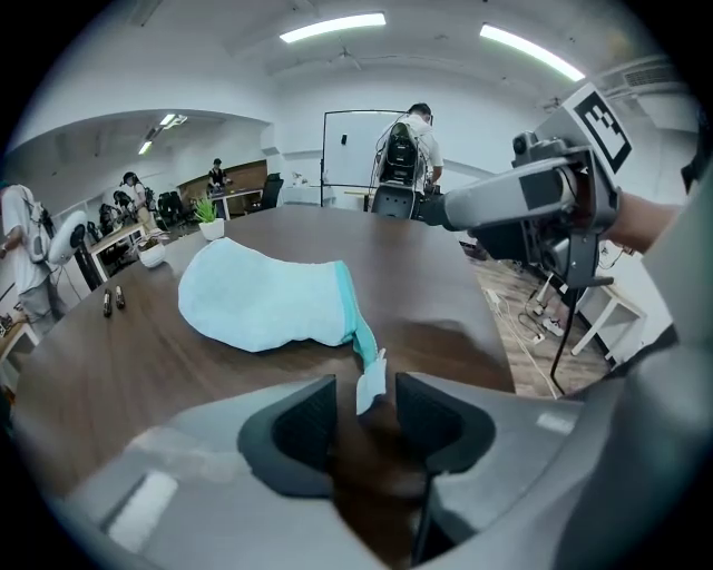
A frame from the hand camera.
pixel x=476, y=282 distance to camera (m) = 0.258
pixel x=309, y=156 / pixel x=476, y=282 distance (m) = 3.471
pixel x=309, y=156 depth from viewpoint (m) = 2.477
pixel x=391, y=245 z distance from camera (m) = 0.356
closer: pixel x=428, y=397 or pixel x=453, y=297 = pixel x=428, y=397
